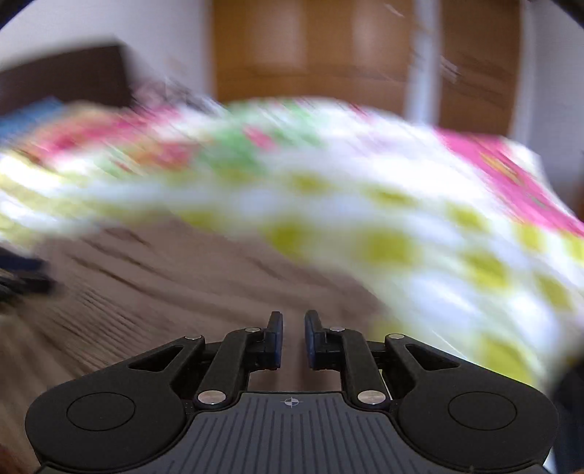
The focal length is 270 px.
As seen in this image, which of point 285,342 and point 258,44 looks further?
point 258,44

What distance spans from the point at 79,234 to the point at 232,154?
0.987 ft

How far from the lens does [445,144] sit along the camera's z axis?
23.63 inches

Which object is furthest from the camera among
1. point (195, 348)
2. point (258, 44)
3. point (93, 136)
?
point (258, 44)

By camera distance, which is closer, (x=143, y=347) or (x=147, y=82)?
(x=143, y=347)

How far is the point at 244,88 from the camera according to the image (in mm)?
1930

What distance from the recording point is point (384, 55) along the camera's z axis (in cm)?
148.1

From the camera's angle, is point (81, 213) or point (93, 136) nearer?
point (81, 213)

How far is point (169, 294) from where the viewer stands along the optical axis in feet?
0.76

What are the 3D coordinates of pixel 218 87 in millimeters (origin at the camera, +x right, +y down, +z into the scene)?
(-634, -1406, 1981)

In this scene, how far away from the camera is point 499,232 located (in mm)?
288

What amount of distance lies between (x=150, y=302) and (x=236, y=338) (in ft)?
0.59

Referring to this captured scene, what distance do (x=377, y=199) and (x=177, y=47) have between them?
207.0cm

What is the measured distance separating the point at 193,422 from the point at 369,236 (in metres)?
0.26

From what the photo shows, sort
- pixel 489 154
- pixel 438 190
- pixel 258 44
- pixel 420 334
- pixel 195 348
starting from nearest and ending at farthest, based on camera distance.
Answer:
pixel 195 348 → pixel 420 334 → pixel 438 190 → pixel 489 154 → pixel 258 44

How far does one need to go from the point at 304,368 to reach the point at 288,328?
0.04 metres

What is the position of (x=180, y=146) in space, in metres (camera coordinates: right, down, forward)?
(-0.251, -0.234, 0.545)

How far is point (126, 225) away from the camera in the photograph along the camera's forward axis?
0.32 m

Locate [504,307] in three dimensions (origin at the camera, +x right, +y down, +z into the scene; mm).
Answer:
(195, 52, 191)

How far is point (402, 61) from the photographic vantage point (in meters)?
1.47

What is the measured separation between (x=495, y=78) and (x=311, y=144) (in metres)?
2.44

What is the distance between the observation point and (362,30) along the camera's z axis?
1410 mm

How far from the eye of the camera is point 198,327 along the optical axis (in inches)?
8.02
